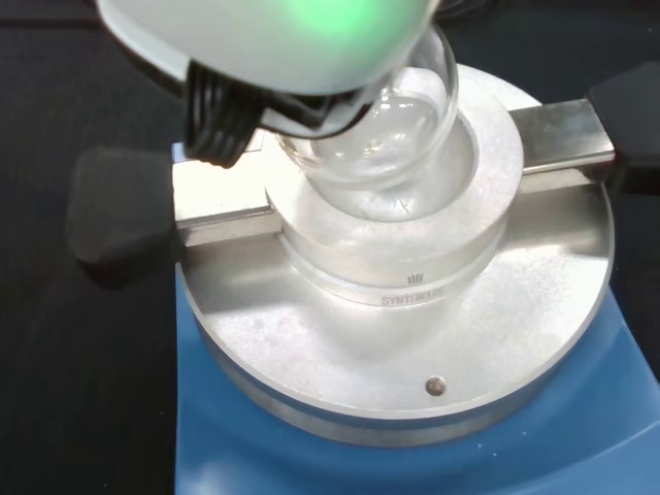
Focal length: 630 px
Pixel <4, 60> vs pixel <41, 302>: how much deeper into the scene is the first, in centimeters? about 8 cm
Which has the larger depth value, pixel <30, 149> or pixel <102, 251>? pixel <30, 149>
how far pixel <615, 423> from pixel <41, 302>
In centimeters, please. about 23 cm
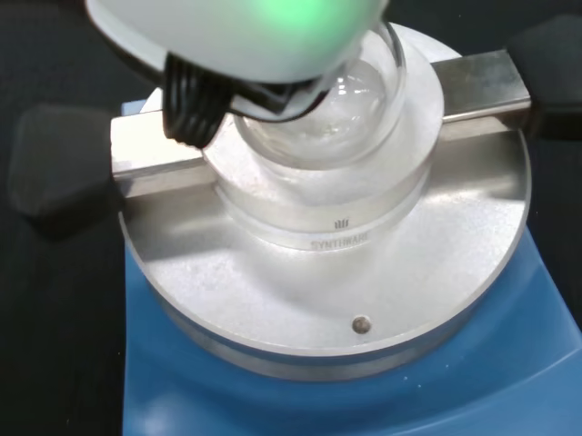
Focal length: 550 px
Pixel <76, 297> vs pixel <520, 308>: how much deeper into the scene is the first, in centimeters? about 4 cm
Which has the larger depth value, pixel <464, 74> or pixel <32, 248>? pixel <32, 248>
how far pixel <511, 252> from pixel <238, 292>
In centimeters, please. about 9 cm
